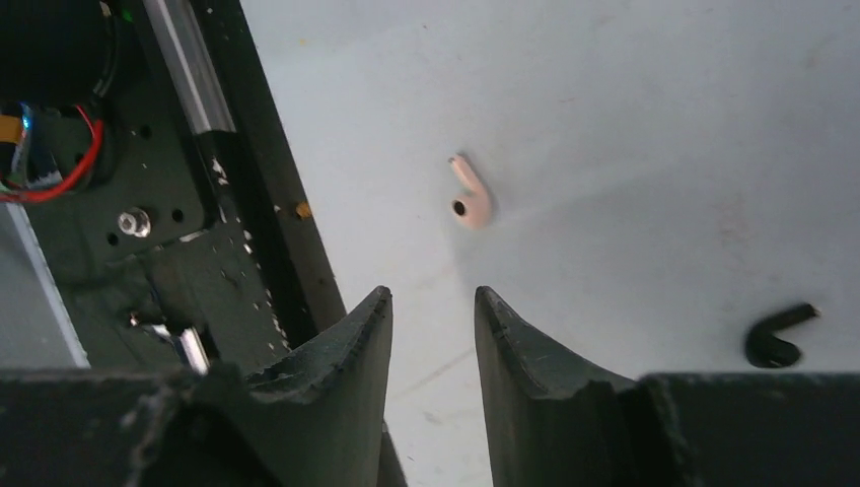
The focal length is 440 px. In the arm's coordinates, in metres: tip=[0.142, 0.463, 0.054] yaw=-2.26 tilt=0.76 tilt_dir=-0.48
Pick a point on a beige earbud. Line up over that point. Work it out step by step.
Beige earbud: at (470, 207)
Where the gripper would land: (453, 270)
Error right in the image ≈ 0.008 m
Error up in the image ≈ 0.028 m
Image right, in the arm's axes = (cos(yaw), sin(yaw)) = (cos(-2.26), sin(-2.26)) = (-0.636, -0.772)
Image up, in the arm's axes = (-sin(yaw), cos(yaw)) = (0.772, -0.636)
Move = error right * image right + error up * image up = 0.008 * (-0.636, -0.772) + 0.028 * (0.772, -0.636) = (0.017, -0.024) m
New position = tip + move = (0.142, 0.463) + (0.017, -0.024) = (0.159, 0.439) m
Length of the move = sqrt(0.017^2 + (-0.024)^2) = 0.029 m
Already lined up (within 0.02 m)? 0.029 >= 0.02, so no
